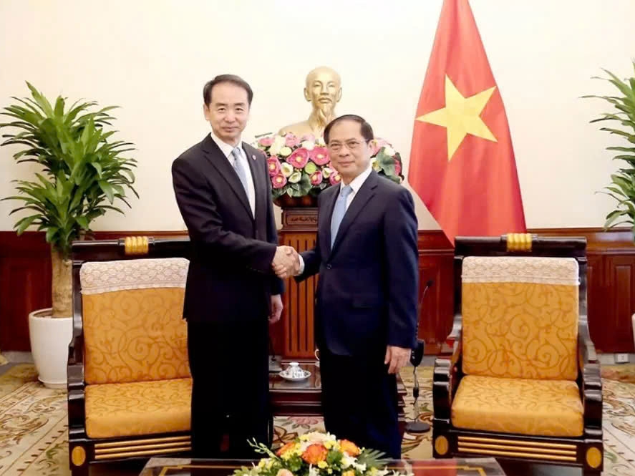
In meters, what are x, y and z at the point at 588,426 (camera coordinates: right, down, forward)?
(0.96, 0.66, 2.41)

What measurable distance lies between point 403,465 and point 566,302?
1.29m

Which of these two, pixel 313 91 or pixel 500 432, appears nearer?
pixel 500 432

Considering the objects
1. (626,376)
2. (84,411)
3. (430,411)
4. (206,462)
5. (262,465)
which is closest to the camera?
(262,465)

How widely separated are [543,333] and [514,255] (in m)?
0.35

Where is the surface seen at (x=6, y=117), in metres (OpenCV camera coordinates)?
(-2.11, -0.82, 4.55)

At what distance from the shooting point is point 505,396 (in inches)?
101

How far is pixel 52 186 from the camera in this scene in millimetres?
4007

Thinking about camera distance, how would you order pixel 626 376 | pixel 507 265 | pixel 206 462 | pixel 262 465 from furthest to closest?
pixel 626 376 → pixel 507 265 → pixel 206 462 → pixel 262 465

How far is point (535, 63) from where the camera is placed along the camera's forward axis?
457cm

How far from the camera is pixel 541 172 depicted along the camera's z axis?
462 cm

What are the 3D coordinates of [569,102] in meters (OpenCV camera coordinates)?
(1.69, -0.91, 4.58)

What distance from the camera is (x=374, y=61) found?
4570 millimetres

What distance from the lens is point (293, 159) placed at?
344 cm

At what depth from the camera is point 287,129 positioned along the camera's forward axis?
3.95 meters

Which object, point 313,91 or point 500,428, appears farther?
point 313,91

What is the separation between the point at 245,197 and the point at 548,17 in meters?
3.16

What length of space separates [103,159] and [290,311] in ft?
4.88

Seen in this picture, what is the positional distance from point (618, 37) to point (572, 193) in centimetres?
107

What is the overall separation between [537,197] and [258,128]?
1.96 meters

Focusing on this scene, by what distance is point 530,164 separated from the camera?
4621 millimetres

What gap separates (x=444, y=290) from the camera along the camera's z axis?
4630mm

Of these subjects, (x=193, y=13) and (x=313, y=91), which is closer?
(x=313, y=91)
